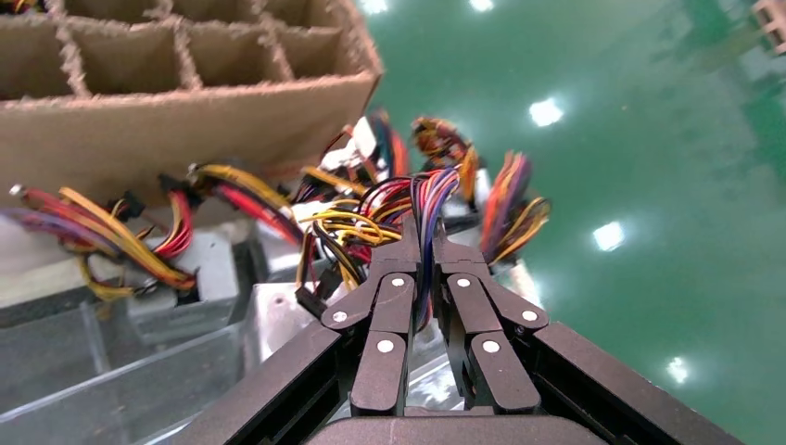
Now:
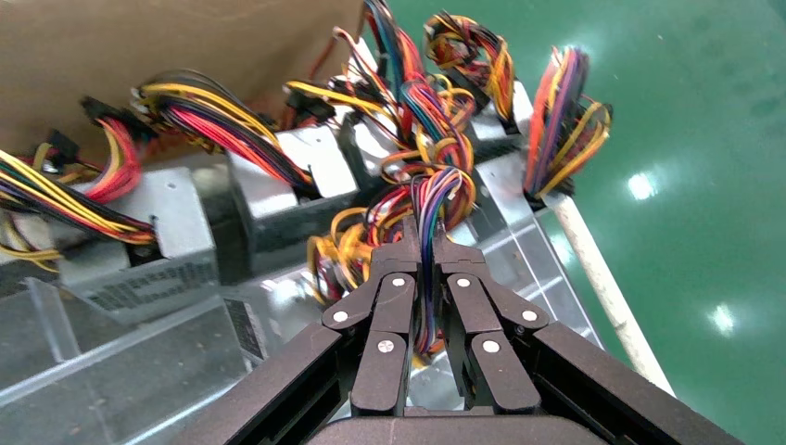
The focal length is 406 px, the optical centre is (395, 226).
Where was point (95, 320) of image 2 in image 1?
[121, 339]
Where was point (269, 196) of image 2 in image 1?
[283, 255]
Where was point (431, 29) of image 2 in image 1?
[416, 126]
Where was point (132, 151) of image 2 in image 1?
[188, 217]
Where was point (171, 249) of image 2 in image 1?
[206, 294]
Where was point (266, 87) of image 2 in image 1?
[281, 157]
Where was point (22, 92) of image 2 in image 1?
[103, 162]
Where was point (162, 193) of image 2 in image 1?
[206, 250]
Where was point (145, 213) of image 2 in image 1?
[192, 266]
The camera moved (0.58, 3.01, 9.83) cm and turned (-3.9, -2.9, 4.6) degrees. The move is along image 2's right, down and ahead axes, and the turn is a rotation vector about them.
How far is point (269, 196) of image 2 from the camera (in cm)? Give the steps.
In image 1: (283, 255)
Lens distortion: small
With the camera's turn undone = (283, 255) rotated by (3.9, 2.9, -4.6) degrees = (307, 235)
Shift in y = 235 - 196 = 39 px
Pixels from centre = 235 - 226 = 9 px
Depth = (focal length · move down - pixels from centre · move ahead) / shift = (406 · 3.01 - 9 · 9.83) / 39 = (1222.06 - 88.47) / 39 = 1133.59 / 39 = 29.1 cm
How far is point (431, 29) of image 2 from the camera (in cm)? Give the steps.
In image 1: (416, 126)
Lens distortion: small
With the camera's turn undone = (416, 126) rotated by (3.9, 2.9, -4.6) degrees = (428, 94)
Shift in y = 94 - 29 = 65 px
Pixels from centre = 94 - 226 = -132 px
Depth = (focal length · move down - pixels from centre · move ahead) / shift = (406 · 3.01 - (-132) · 9.83) / 65 = (1222.06 - (-1297.56)) / 65 = 2519.62 / 65 = 38.8 cm
